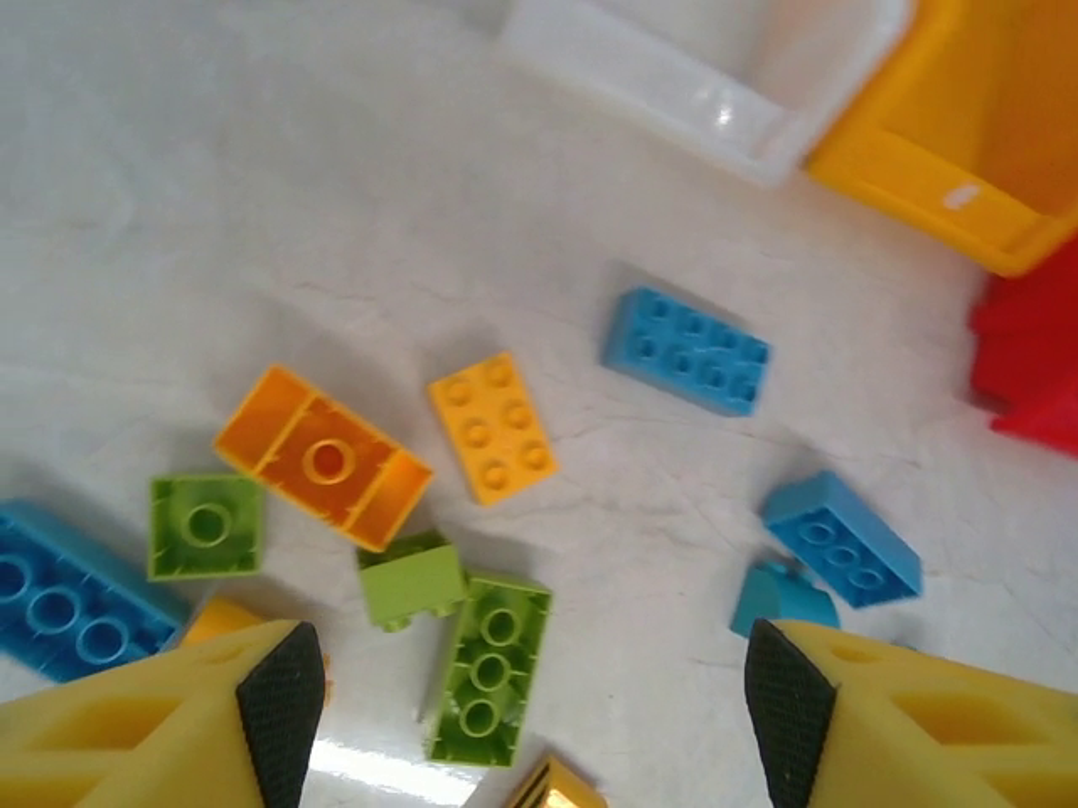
> I'm wondering whether the small blue lego at (x=817, y=517) is less wide than 7 centimetres.
Yes
> What would you say the width of the blue brick at (x=664, y=344) is? A rough figure will do. Write numbers in words.
Three centimetres
> What is the longest dimension of the blue brick at (x=664, y=344)? A rough figure will do. Write numbers in words.
Seven centimetres
